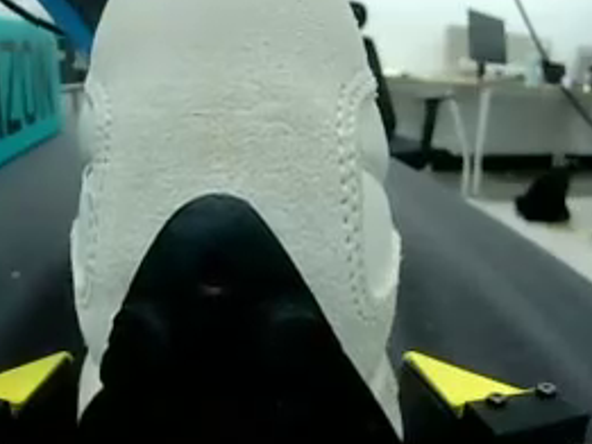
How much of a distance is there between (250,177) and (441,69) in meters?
3.60

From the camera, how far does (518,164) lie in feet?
12.07

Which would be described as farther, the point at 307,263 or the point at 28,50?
the point at 28,50

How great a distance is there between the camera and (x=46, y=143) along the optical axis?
0.53 meters

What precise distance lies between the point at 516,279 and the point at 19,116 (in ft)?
1.65

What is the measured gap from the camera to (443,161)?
3.36m

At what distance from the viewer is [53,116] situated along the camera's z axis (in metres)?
0.58

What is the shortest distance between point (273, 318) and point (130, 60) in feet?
0.19

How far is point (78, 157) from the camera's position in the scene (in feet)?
1.48

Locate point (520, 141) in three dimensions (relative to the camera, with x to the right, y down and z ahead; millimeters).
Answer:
(1852, -627, 3587)

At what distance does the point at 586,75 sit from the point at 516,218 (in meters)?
2.03

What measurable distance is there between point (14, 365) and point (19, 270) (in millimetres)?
84

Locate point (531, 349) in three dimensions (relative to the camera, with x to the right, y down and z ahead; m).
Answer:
(0.088, 0.048, 0.158)

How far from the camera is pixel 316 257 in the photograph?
0.08 m

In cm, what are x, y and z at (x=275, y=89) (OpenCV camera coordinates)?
(-0.3, -2.4, 8.4)

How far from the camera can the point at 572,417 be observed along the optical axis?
0.224ft

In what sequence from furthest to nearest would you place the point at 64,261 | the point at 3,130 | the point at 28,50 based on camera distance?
the point at 28,50 > the point at 3,130 > the point at 64,261

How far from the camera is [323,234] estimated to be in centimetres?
8.3

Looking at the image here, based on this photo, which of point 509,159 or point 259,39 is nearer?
point 259,39

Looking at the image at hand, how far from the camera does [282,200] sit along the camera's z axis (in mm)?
82

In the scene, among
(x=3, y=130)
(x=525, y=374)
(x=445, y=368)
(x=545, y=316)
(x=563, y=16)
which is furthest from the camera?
(x=563, y=16)

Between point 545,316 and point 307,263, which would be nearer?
point 307,263

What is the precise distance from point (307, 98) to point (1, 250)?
21.9 centimetres
